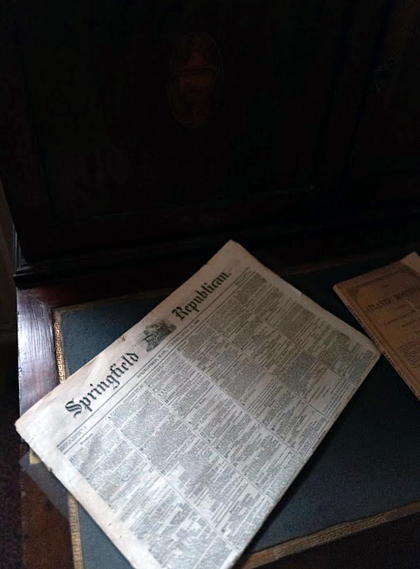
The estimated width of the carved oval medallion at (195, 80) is 8 cm.
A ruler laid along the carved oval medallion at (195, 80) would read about 14 cm.
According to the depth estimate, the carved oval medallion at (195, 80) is 118 cm from the camera.
